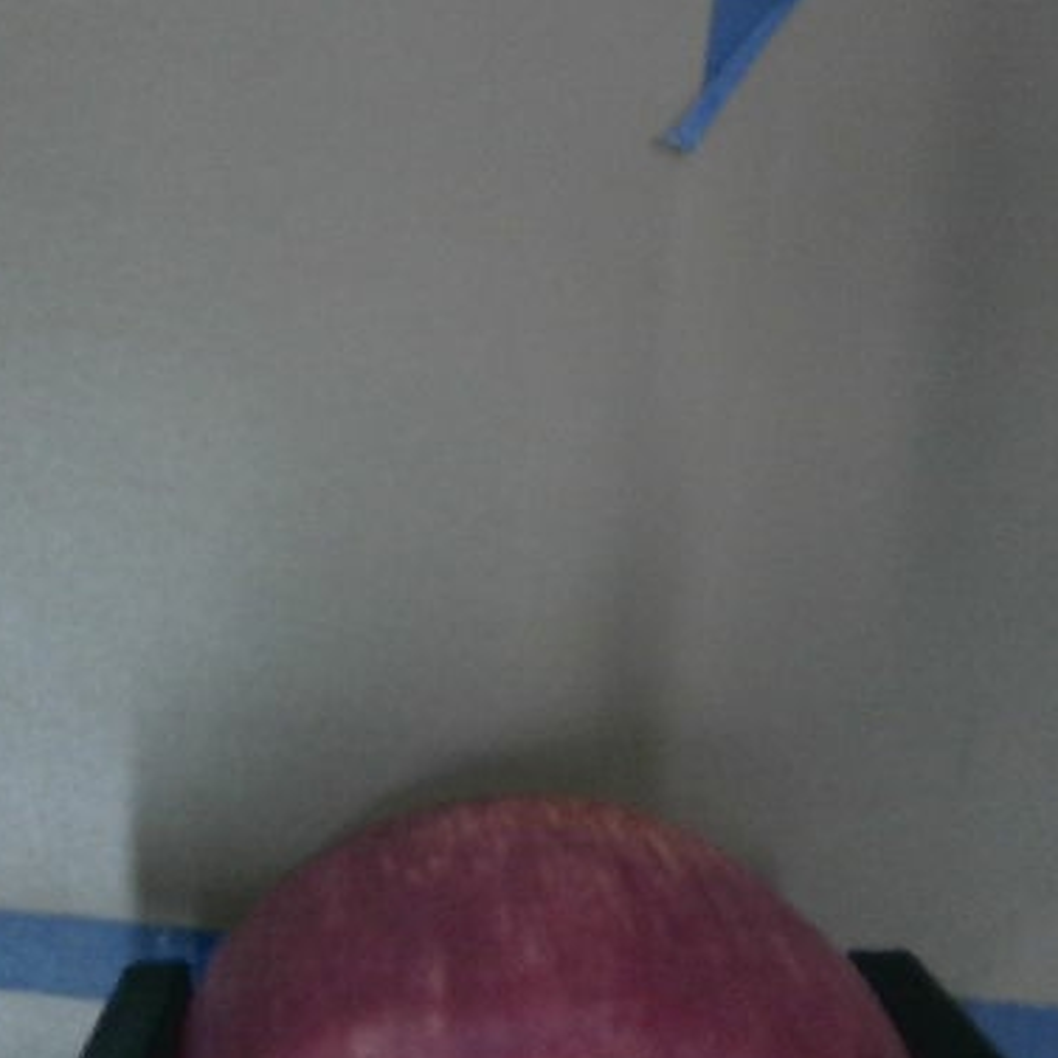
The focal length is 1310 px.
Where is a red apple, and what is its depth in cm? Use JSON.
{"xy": [502, 1003], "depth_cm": 11.6}
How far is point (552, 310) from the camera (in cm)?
14.9
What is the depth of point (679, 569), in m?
0.152
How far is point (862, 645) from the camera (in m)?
0.152
